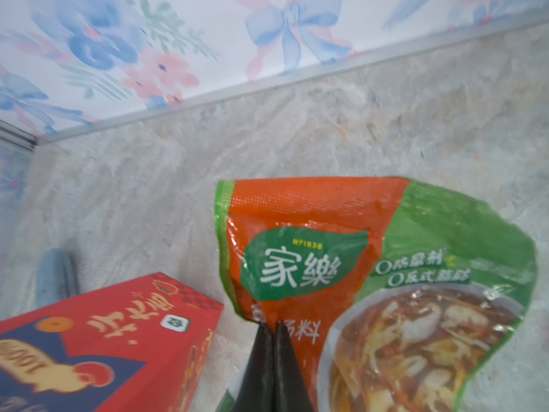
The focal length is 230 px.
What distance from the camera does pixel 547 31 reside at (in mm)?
316

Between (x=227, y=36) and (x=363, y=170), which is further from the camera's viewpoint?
(x=227, y=36)

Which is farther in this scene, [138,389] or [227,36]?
[227,36]

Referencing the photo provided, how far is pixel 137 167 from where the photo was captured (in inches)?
17.70

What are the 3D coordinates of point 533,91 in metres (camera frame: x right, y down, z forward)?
(0.338, -0.139, 0.302)

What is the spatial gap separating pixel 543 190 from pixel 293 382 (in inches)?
15.10

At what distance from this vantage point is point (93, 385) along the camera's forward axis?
140 millimetres

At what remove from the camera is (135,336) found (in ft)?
0.640

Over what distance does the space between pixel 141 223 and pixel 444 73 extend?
1.754 ft

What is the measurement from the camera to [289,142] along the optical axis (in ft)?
1.237

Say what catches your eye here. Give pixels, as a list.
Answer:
- green-and-orange packet (372, 285)

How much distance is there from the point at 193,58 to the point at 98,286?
0.406 metres

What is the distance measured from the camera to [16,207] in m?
0.562

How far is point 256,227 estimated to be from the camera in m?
0.084

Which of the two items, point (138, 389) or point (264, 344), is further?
point (138, 389)

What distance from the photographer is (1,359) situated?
13.3cm

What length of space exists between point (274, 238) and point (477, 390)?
1.049ft

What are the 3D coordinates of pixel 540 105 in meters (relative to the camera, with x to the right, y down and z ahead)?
(0.341, -0.121, 0.297)
